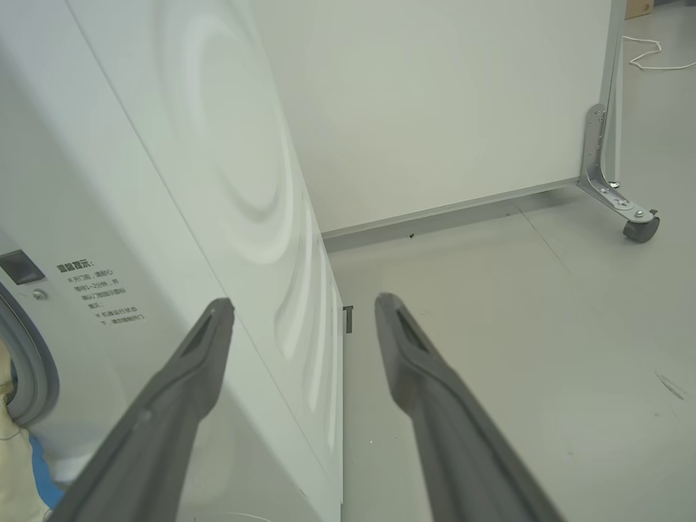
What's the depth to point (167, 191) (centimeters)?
21

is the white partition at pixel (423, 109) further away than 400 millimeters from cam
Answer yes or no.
yes

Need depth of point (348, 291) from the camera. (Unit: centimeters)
86

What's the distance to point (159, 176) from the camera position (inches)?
8

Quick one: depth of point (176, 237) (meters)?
0.21

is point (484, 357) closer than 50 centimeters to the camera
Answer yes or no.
no

